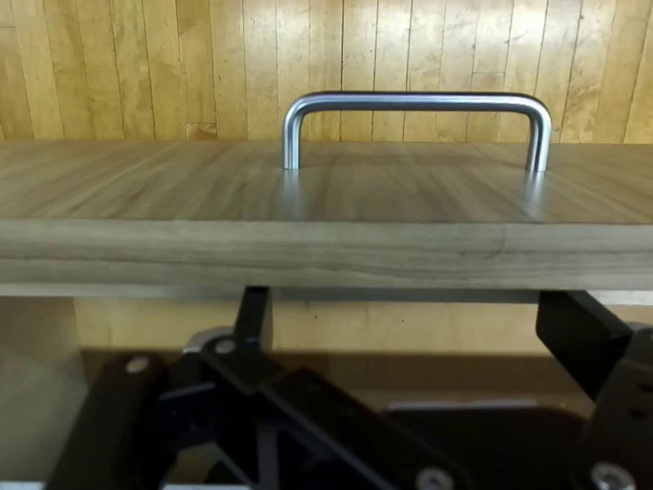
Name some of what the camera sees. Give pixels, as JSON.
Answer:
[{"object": "metal handle", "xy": [415, 101]}]

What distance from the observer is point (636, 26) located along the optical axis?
83.4cm

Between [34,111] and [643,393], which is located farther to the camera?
[34,111]

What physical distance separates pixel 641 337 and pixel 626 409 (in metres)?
0.039

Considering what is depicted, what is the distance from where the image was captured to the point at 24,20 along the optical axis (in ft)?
2.748

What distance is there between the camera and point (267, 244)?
144 millimetres

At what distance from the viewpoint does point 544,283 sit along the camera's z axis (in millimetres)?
147

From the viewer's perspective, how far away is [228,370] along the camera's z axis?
4.18 inches

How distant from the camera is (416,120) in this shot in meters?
0.885

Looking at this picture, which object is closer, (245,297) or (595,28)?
(245,297)

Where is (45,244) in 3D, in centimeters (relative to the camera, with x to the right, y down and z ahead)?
(-8.2, 0.0, 14.3)

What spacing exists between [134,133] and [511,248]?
0.869 metres

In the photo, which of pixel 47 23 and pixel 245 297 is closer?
pixel 245 297

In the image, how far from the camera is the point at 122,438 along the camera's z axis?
8.6 centimetres

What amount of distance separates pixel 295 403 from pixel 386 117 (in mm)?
841

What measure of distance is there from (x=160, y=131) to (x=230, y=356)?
0.855 meters

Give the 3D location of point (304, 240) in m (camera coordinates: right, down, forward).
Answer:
(-0.006, -0.001, 0.143)

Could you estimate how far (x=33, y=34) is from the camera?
33.20 inches
